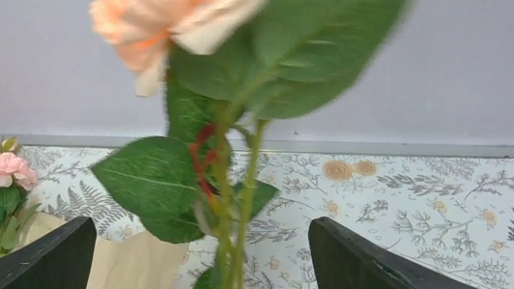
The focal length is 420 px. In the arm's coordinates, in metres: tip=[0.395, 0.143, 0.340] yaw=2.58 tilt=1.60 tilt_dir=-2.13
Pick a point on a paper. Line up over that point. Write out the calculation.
Paper: pixel (135, 265)
Where the gripper would land: below the picture
Gap right in the picture ≈ -0.080 m
Gap up in the picture ≈ 0.105 m
Picture right, in the arm's axes = (cos(yaw), sin(yaw)) = (cos(2.58), sin(2.58)) = (-0.846, 0.533)
Picture up, in the arm's axes = (-sin(yaw), cos(yaw)) = (-0.533, -0.846)
Move = gap right × picture right + gap up × picture up = -0.080 × (-0.846, 0.533) + 0.105 × (-0.533, -0.846) = (0.012, -0.131) m
Goal = tip + move = (0.395, 0.143) + (0.012, -0.131) = (0.407, 0.012) m
Distance to move = √(0.012² + (-0.131)²) = 0.132 m
Already lined up (within 0.02 m)? 0.132 ≥ 0.02, so no
